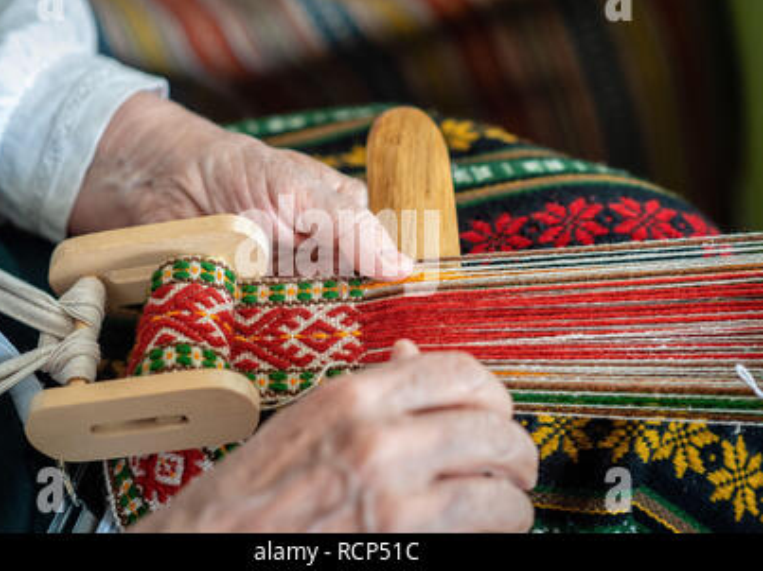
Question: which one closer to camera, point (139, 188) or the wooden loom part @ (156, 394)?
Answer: The wooden loom part @ (156, 394) sits closer.

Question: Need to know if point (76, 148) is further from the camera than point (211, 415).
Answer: Yes

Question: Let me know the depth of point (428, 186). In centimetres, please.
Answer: That's 57 cm.

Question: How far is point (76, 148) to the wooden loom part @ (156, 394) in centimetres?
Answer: Estimated: 22 cm.

